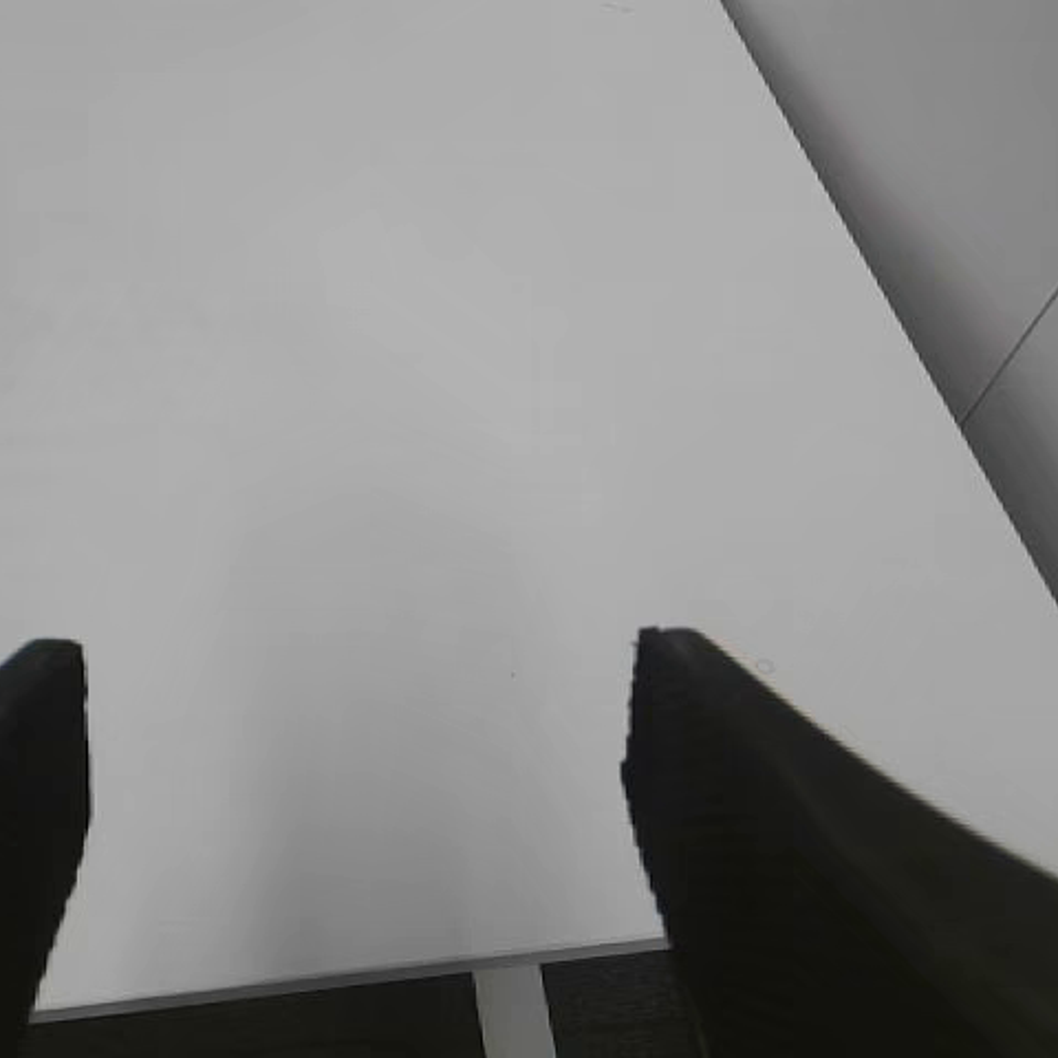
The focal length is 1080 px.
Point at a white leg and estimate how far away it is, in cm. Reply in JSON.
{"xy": [508, 1015], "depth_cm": 32.7}
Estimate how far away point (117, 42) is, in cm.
57.7
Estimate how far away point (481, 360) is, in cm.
45.5
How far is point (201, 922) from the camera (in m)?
0.32
